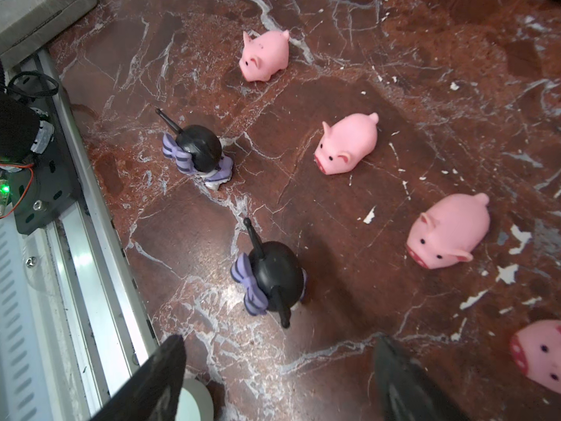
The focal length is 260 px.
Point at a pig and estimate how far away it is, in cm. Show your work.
Pixel: (346, 145)
Edge pixels: (318, 144), (376, 143)
Size in pixels = sqrt((376 - 318)**2 + (144 - 143)**2) = 58 px
Actual size ~ 4.0 cm
Depth = focal length * actual size / size in pixels = 260 * 4.0 / 58 = 17.9 cm
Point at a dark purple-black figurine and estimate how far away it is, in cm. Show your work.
Pixel: (271, 274)
Edge pixels: (236, 261), (304, 288)
Size in pixels = sqrt((304 - 236)**2 + (288 - 261)**2) = 73 px
Actual size ~ 4.1 cm
Depth = focal length * actual size / size in pixels = 260 * 4.1 / 73 = 14.6 cm
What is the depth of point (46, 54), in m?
0.35
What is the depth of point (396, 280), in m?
0.17
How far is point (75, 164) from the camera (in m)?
0.28
